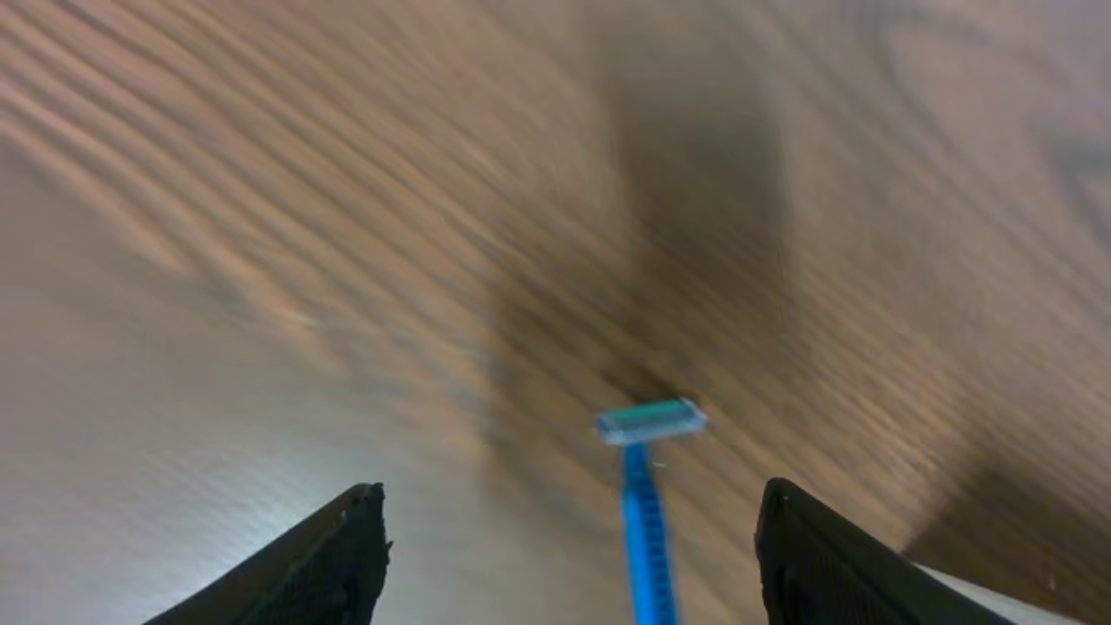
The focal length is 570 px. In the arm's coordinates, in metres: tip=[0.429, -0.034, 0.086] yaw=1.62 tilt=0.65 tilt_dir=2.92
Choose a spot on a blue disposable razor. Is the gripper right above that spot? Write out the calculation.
Blue disposable razor: at (643, 424)
Spot straight below the gripper: (496, 459)
Offset right in the image ~ 0.050 m
Offset up in the image ~ 0.013 m
Image right, in the arm's axes = (cos(yaw), sin(yaw)) = (cos(1.62), sin(1.62)) = (-0.049, 0.999)
Image up, in the arm's axes = (-sin(yaw), cos(yaw)) = (-0.999, -0.049)
Move = offset right * image right + offset up * image up = 0.050 * (-0.049, 0.999) + 0.013 * (-0.999, -0.049) = (-0.015, 0.049) m
New position = tip + move = (0.429, -0.034) + (-0.015, 0.049) = (0.414, 0.015) m
Distance to move = sqrt((-0.015)**2 + 0.049**2) = 0.051 m
Lined up (within 0.02 m)? 0.051 >= 0.02, so no
